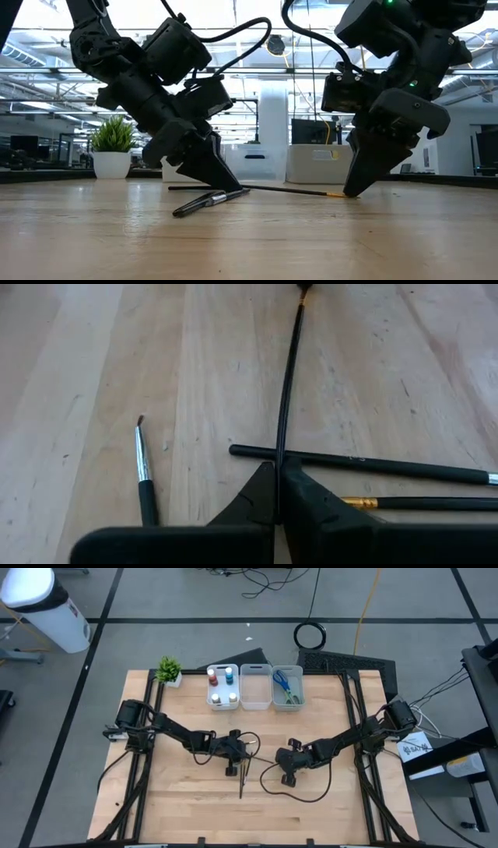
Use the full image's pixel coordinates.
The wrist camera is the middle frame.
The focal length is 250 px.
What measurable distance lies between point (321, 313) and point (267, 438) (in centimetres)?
8.5

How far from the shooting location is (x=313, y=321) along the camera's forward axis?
14.6 centimetres

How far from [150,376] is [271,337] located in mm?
72

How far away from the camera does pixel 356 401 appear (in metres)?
0.123

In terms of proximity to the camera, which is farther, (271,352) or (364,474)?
(271,352)

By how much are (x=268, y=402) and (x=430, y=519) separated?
0.276 ft

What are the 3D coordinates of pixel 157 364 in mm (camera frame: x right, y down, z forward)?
(-53, -35, 141)

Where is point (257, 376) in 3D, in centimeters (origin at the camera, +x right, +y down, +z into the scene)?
(0.3, -2.6, 13.3)

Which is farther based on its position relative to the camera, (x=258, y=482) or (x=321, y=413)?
(x=321, y=413)

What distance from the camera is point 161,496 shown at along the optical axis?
0.110m

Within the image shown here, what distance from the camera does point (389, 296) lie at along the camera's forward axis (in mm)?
151

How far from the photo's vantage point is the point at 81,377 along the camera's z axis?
0.459ft

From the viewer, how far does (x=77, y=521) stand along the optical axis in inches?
4.26

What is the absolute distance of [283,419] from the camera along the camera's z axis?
0.394ft

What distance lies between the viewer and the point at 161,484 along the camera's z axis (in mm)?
112

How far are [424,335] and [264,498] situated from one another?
0.133 meters

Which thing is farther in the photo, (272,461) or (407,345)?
(407,345)

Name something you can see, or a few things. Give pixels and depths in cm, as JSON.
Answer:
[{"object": "gold ferrule", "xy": [363, 503], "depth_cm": 10.1}, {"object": "silver ferrule", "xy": [143, 471], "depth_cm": 11.3}]
